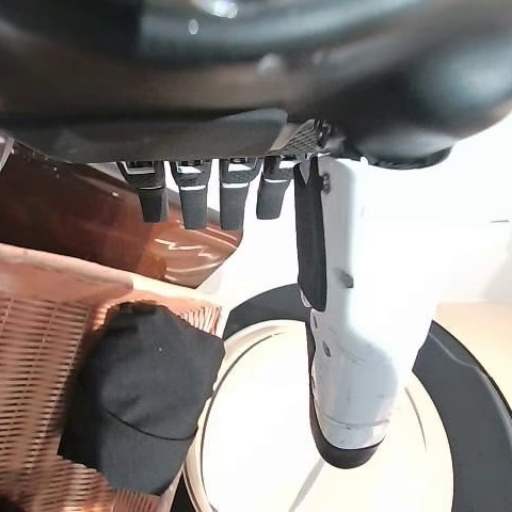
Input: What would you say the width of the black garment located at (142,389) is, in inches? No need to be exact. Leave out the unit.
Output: 4
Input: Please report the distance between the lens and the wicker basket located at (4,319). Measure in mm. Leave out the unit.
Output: 253
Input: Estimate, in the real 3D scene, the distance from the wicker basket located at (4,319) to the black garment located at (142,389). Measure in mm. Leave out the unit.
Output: 113
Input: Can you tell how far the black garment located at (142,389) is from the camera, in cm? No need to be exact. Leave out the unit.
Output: 26
